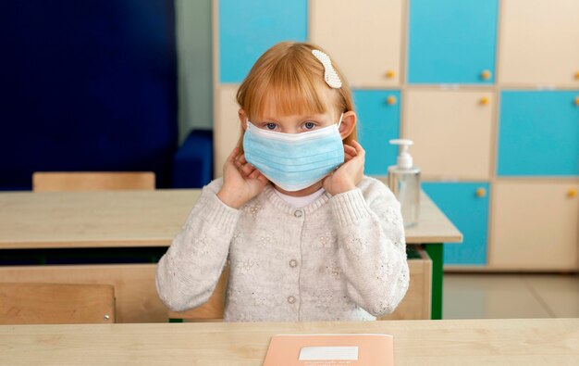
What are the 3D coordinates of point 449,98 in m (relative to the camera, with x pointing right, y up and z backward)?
(0.75, 0.39, -3.65)

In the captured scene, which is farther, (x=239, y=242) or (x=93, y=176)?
(x=93, y=176)

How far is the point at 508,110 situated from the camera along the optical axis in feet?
12.0

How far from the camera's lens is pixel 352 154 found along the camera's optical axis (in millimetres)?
1641

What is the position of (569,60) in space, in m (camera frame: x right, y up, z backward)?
(1.29, 0.56, -3.59)

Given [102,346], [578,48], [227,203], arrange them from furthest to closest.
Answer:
[578,48] → [227,203] → [102,346]

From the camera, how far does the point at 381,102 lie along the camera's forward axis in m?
3.66

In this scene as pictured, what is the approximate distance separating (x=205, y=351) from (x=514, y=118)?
274cm

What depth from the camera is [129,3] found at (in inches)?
151

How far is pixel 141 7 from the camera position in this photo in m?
3.86

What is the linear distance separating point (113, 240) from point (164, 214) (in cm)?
27

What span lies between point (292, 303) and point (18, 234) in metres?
0.90

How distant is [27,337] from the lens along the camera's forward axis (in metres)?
1.30

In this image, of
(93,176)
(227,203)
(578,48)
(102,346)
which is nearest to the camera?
(102,346)

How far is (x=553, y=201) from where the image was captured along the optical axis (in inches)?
147

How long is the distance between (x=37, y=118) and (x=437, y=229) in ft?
7.83

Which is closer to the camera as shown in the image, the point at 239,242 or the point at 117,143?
the point at 239,242

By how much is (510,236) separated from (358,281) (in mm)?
2478

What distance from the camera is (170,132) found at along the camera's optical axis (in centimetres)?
394

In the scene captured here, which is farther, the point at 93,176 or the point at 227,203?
the point at 93,176

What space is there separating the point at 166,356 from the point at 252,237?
1.45 ft

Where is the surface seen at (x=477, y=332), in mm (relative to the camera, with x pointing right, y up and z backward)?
(316, -250, -1311)

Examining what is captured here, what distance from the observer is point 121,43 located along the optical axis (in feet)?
12.7
